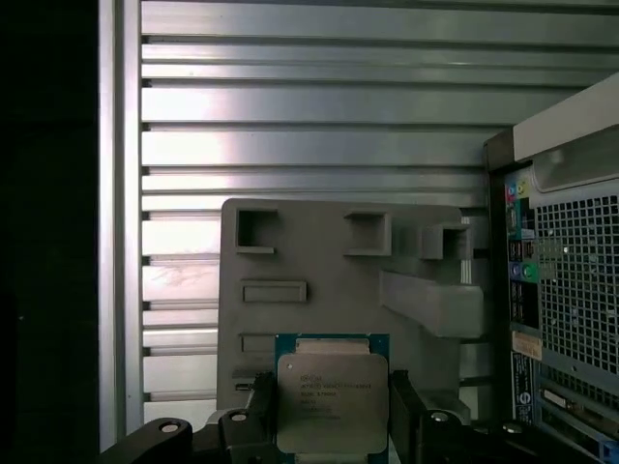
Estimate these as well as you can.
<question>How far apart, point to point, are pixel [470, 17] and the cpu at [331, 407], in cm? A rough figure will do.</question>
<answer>38</answer>
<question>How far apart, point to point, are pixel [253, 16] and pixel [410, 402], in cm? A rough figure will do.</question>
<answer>35</answer>
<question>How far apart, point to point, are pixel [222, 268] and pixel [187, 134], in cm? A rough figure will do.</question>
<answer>12</answer>
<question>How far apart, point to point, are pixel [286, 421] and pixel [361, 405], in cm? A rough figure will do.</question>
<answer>3</answer>
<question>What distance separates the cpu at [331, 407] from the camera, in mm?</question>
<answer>145</answer>
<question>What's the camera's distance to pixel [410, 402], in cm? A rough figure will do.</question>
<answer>13</answer>
